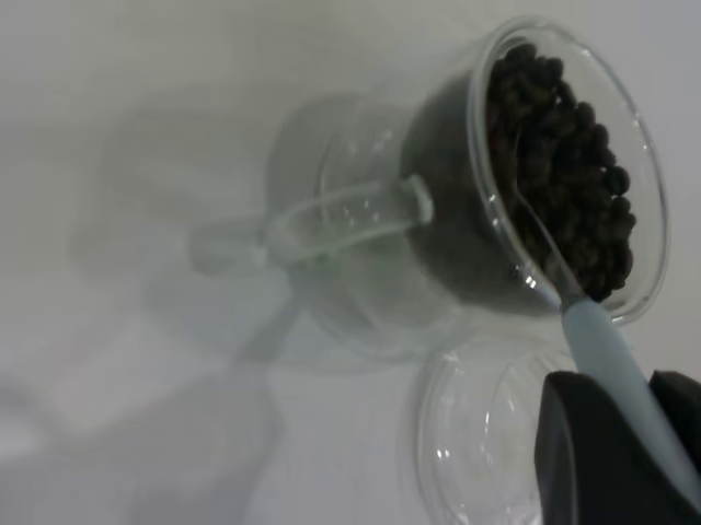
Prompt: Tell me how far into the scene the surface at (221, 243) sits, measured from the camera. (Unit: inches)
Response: 8.0 inches

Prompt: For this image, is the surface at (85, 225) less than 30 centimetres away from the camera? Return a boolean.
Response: True

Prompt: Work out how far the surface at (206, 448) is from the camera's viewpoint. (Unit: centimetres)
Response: 18.7 centimetres

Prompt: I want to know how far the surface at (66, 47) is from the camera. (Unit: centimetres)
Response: 18.8 centimetres

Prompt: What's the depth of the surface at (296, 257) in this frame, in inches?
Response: 8.6 inches

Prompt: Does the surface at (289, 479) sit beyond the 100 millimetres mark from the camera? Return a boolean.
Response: True

